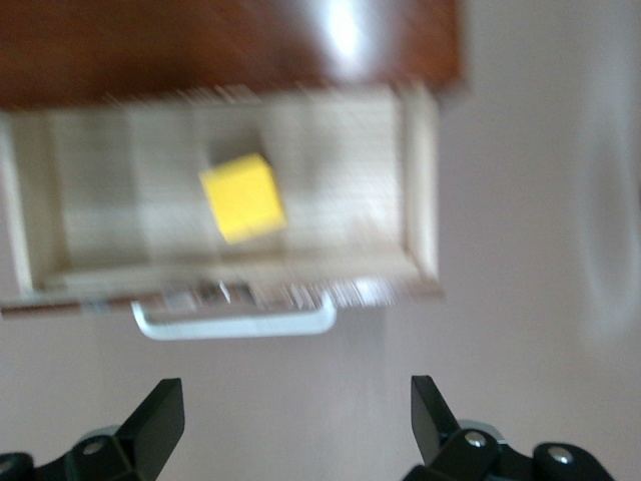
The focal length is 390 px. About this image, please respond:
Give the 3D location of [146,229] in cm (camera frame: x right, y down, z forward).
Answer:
(-15.8, -1.1, 34.5)

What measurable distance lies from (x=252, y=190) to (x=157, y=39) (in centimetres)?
11.2

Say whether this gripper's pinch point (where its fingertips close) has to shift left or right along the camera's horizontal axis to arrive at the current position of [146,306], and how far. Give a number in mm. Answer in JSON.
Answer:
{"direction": "left", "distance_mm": 121}

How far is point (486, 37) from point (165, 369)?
0.545 metres

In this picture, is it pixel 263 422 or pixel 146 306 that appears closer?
pixel 146 306

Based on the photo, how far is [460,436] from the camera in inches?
4.19

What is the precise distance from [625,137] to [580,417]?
0.352m

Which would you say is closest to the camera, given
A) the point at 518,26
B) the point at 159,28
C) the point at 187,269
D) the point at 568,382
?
the point at 159,28

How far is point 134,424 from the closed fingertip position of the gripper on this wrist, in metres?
0.067

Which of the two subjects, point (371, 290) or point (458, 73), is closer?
point (458, 73)

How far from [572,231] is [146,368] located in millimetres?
545

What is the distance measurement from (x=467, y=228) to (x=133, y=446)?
1.411 ft

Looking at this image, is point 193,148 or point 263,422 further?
point 263,422

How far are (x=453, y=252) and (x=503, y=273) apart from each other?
0.069 meters

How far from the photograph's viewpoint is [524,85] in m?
0.449

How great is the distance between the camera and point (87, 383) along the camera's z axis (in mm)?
467

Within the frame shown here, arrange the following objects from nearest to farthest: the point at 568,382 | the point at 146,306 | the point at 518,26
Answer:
the point at 146,306, the point at 518,26, the point at 568,382

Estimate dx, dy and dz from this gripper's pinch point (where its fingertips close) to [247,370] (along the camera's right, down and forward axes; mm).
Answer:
(-81, 97, 309)

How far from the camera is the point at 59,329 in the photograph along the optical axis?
0.460m

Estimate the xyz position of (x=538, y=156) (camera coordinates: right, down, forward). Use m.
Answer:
(0.257, -0.102, 0.460)

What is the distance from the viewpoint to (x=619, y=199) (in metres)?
0.466

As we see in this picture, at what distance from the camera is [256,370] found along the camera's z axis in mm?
474

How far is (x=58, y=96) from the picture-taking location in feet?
0.811

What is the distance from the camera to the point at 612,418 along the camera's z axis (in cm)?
49.3

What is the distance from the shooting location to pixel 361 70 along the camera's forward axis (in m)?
0.250

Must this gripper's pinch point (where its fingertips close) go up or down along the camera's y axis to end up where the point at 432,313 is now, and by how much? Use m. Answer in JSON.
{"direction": "down", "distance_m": 0.028}

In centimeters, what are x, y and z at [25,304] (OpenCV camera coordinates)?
(-22.3, 4.7, 28.8)
